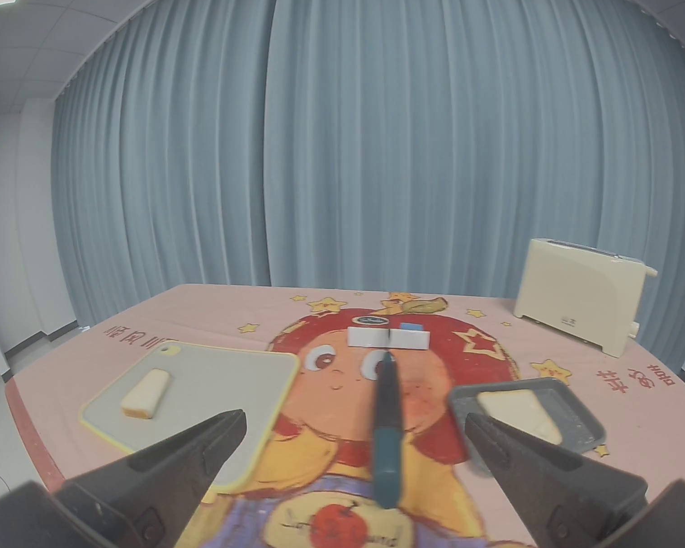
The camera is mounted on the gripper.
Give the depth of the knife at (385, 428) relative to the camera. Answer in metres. 0.130 m
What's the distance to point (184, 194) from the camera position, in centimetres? 119.4 cm
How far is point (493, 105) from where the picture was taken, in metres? 0.755 m
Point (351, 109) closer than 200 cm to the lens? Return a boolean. true
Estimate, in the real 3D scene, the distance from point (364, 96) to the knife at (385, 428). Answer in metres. 1.122 m
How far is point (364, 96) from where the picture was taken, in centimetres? 86.4 cm
